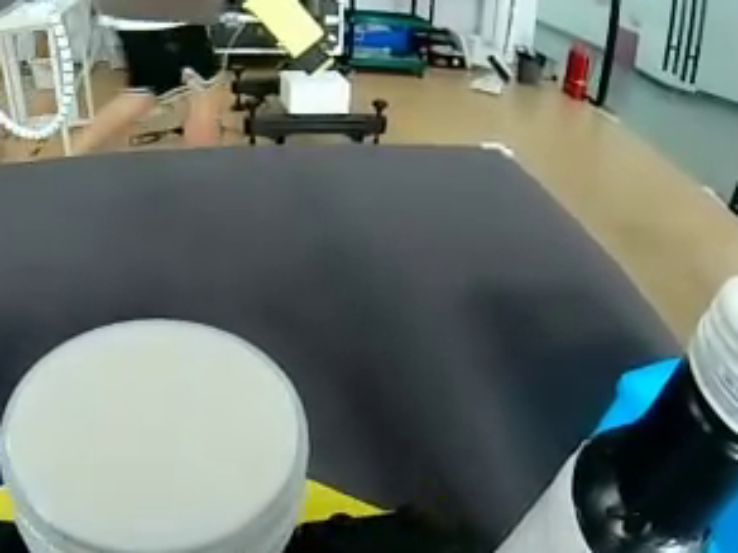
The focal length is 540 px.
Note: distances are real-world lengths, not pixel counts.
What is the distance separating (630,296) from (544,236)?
11.0 centimetres

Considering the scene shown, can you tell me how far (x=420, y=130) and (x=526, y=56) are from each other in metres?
1.98

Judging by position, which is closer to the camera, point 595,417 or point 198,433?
point 198,433

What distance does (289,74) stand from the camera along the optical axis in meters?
2.38

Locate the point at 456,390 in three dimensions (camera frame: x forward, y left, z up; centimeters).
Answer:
(34.6, -6.0, -7.3)

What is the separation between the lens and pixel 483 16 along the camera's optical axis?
4351 mm

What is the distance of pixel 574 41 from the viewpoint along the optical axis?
169.73 inches

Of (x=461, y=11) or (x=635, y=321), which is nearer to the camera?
(x=635, y=321)

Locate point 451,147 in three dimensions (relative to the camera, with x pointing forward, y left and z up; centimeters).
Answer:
(67.5, -11.2, 16.2)

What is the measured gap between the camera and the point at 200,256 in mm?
416

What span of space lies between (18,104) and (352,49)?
7.855 ft

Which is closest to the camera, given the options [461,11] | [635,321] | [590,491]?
[590,491]

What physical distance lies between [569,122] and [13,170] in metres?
3.69

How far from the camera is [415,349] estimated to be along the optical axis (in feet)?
1.22

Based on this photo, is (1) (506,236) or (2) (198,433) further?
(1) (506,236)

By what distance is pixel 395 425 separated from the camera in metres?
0.32

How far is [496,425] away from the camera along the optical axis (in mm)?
327

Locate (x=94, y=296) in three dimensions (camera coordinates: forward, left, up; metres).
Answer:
(0.357, 0.200, -0.015)

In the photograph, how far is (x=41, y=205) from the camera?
444 millimetres

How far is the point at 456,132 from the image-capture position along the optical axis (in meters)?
2.96

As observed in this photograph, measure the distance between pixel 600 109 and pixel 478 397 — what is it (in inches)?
171.74

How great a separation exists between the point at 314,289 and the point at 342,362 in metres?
0.08

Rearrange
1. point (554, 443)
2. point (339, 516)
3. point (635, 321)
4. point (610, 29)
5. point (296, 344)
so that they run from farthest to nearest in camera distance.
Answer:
point (610, 29), point (635, 321), point (296, 344), point (554, 443), point (339, 516)
